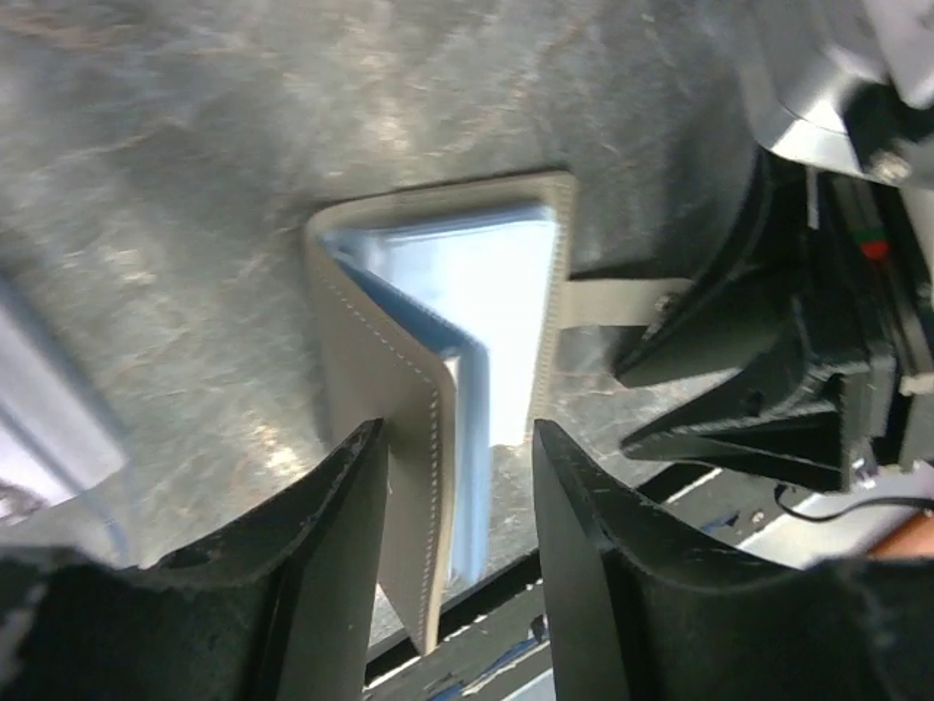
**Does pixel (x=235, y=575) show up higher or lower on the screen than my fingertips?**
lower

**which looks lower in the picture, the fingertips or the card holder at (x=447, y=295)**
the fingertips

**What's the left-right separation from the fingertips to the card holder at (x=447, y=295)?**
left 0.4cm

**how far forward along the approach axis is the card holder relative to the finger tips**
about 6.1cm

